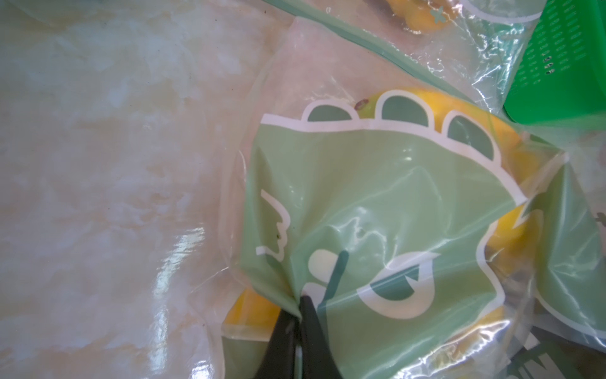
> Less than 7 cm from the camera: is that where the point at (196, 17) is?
No.
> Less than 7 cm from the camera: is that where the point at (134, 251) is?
No.
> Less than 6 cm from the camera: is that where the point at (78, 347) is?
No.
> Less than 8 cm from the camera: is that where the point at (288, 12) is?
No.
